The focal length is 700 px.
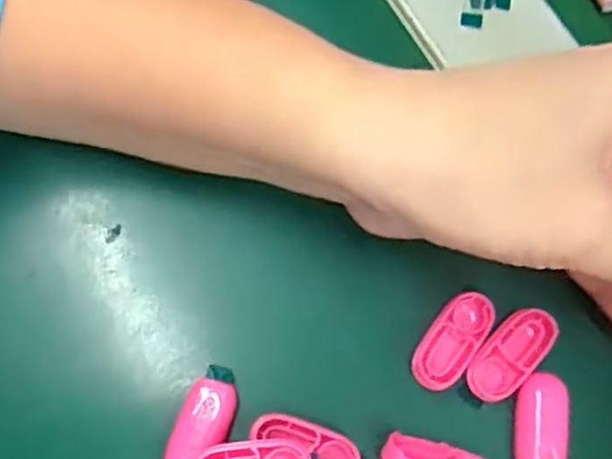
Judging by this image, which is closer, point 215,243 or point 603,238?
point 603,238

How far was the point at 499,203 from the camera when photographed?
0.557 feet

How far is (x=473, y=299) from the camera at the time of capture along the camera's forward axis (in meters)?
0.230

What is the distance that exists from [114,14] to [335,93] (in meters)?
0.061

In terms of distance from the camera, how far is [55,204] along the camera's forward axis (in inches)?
10.09

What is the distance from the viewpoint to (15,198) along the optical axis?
0.825ft

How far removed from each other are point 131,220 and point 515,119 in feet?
0.502

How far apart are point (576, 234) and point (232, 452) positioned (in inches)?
4.38

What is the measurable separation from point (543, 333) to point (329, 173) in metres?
0.099

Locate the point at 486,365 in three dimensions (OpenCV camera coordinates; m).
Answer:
(0.057, 0.043, 0.226)

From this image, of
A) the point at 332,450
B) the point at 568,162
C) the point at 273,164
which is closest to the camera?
the point at 568,162

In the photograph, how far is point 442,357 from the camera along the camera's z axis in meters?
0.226

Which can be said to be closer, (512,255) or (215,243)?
(512,255)

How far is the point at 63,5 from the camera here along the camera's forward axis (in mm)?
179

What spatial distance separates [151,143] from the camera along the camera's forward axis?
20.3 cm

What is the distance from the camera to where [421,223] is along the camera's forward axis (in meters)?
0.180

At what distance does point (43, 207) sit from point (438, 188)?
15.4cm

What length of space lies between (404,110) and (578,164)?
0.043 metres

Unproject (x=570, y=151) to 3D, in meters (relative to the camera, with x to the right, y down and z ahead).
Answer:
(0.062, -0.018, 0.169)

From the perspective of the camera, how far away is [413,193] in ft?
0.569

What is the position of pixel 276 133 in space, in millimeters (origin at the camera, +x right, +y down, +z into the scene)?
(-8, -25, 180)

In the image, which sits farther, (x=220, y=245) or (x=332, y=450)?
(x=220, y=245)

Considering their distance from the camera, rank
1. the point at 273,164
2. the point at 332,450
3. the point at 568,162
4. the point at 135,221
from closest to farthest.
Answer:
the point at 568,162, the point at 273,164, the point at 332,450, the point at 135,221
